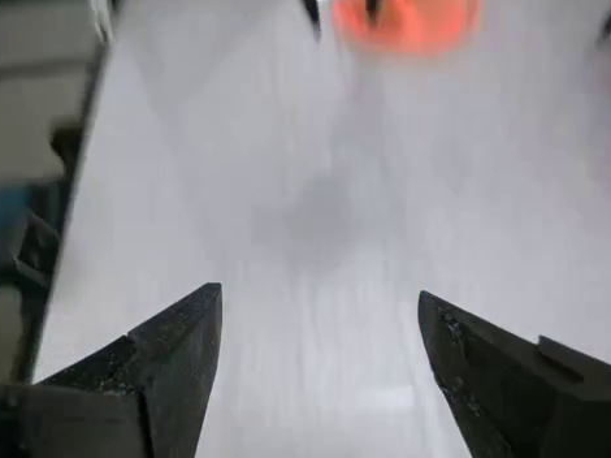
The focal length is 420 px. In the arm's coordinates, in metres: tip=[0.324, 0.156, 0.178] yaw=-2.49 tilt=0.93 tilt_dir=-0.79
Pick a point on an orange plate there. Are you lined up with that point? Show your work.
Orange plate there: pixel (408, 17)
Spot straight below the gripper: (337, 411)
Gap right in the image ~ 0.105 m
Gap up in the image ~ 0.388 m
Image right, in the arm's axes = (cos(yaw), sin(yaw)) = (cos(-2.49), sin(-2.49)) = (-0.795, -0.606)
Image up, in the arm's axes = (-sin(yaw), cos(yaw)) = (0.606, -0.795)
Move = gap right * image right + gap up * image up = 0.105 * (-0.795, -0.606) + 0.388 * (0.606, -0.795) = (0.152, -0.372) m
Goal = tip + move = (0.324, 0.156) + (0.152, -0.372) = (0.476, -0.216) m
Distance to move = sqrt(0.152**2 + (-0.372)**2) = 0.402 m
Lined up (within 0.02 m)? 0.402 >= 0.02, so no
